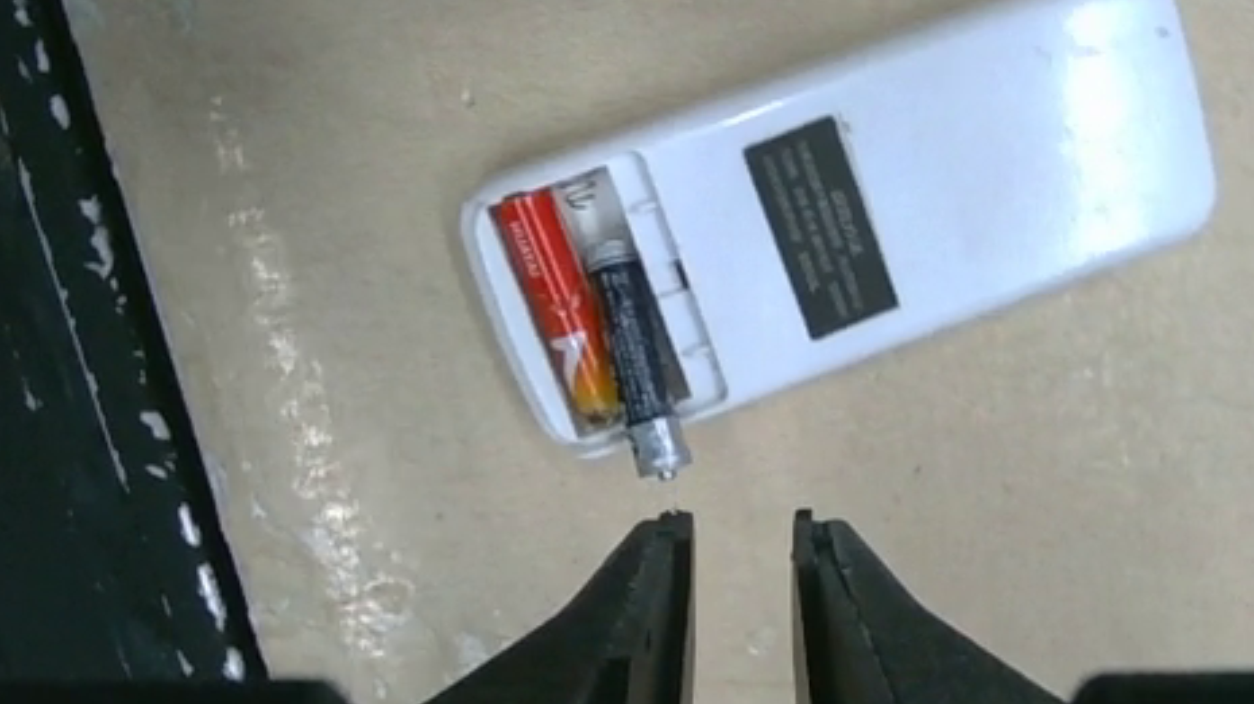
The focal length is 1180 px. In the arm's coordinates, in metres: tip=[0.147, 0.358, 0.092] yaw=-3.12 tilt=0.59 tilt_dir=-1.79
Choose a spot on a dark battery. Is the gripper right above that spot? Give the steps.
Dark battery: at (635, 338)
Going straight down, the gripper lands at: (690, 346)
Gap right in the picture ≈ -0.010 m
Gap up in the picture ≈ 0.003 m
Picture right, in the arm's axes = (cos(yaw), sin(yaw)) = (cos(-3.12), sin(-3.12)) = (-1.000, -0.022)
Picture up, in the arm's axes = (-sin(yaw), cos(yaw)) = (0.022, -1.000)
Move = gap right * picture right + gap up * picture up = -0.010 * (-1.000, -0.022) + 0.003 * (0.022, -1.000) = (0.010, -0.003) m
Target = tip + move = (0.147, 0.358) + (0.010, -0.003) = (0.157, 0.355) m
Length of the move = sqrt(0.010^2 + (-0.003)^2) = 0.010 m
Lined up (within 0.02 m)? 0.010 < 0.02, so yes
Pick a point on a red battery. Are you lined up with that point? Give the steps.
Red battery: at (548, 287)
Going straight down, the gripper lands at: (690, 346)
Gap right in the picture ≈ -0.025 m
Gap up in the picture ≈ 0.012 m
Picture right, in the arm's axes = (cos(yaw), sin(yaw)) = (cos(-3.12), sin(-3.12)) = (-1.000, -0.022)
Picture up, in the arm's axes = (-sin(yaw), cos(yaw)) = (0.022, -1.000)
Move = gap right * picture right + gap up * picture up = -0.025 * (-1.000, -0.022) + 0.012 * (0.022, -1.000) = (0.025, -0.011) m
Target = tip + move = (0.147, 0.358) + (0.025, -0.011) = (0.172, 0.347) m
Length of the move = sqrt(0.025^2 + (-0.011)^2) = 0.027 m
Lined up (within 0.02 m)? 0.027 >= 0.02, so no
